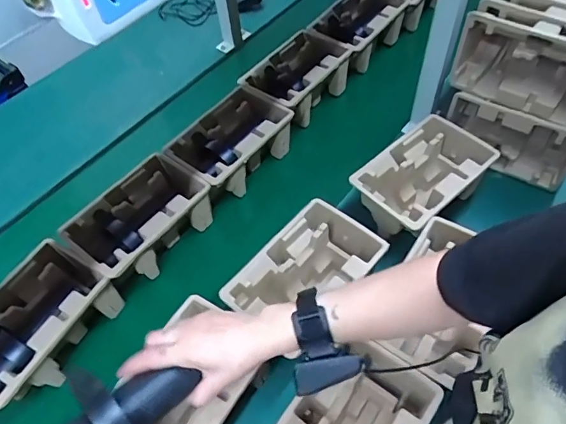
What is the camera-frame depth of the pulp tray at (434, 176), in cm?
76.0
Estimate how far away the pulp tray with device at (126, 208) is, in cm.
75.6
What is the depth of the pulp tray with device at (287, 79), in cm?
91.6
